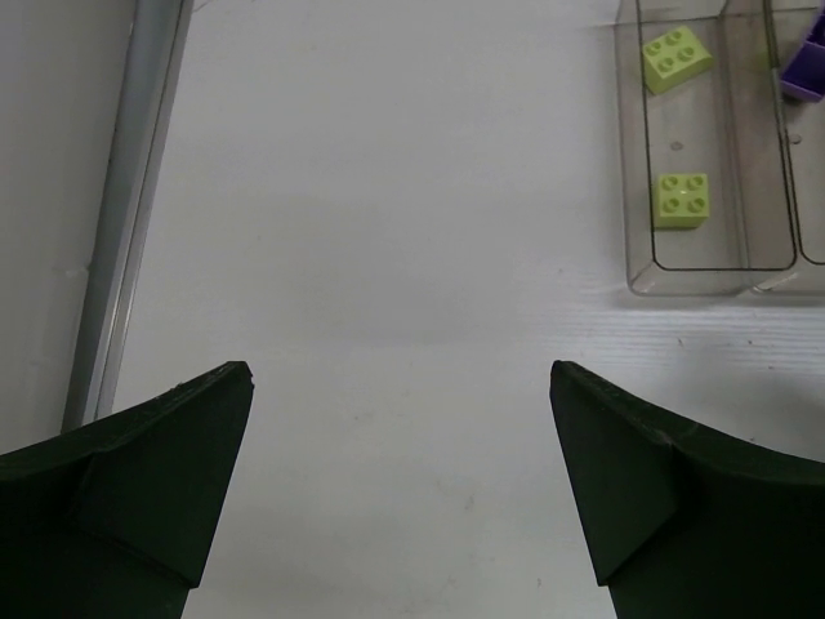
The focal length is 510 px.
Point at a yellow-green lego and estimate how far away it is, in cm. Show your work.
Pixel: (677, 57)
Edges: (645, 73), (702, 43)
Size in pixels = √((702 − 645)² + (73 − 43)²) = 64 px
Physical size ≈ 4.4 cm
Distance from the camera = focal length × physical size / size in pixels = 510 × 4.4 / 64 = 35.1 cm
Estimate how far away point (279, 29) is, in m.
0.448
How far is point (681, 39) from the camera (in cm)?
36.0
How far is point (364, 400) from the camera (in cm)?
36.2
